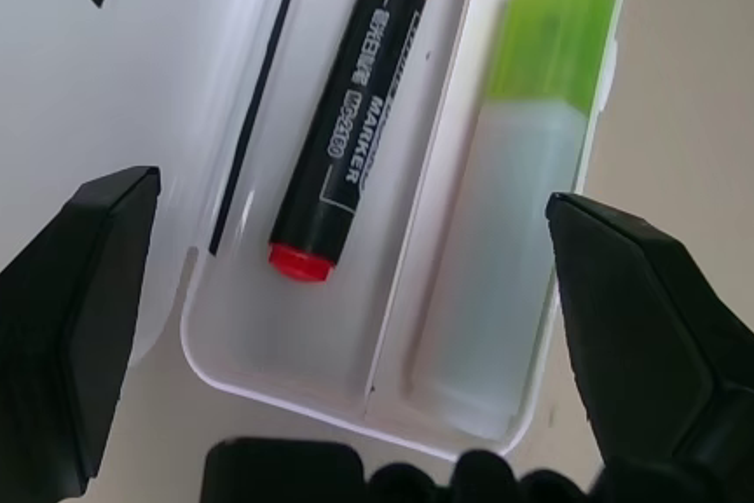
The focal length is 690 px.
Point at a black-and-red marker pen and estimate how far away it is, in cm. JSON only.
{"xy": [349, 119], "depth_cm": 17.0}
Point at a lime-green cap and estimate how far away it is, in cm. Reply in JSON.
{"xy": [559, 18], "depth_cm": 16.9}
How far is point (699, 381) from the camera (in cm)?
7.8
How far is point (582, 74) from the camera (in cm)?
16.3
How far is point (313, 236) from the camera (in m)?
0.167
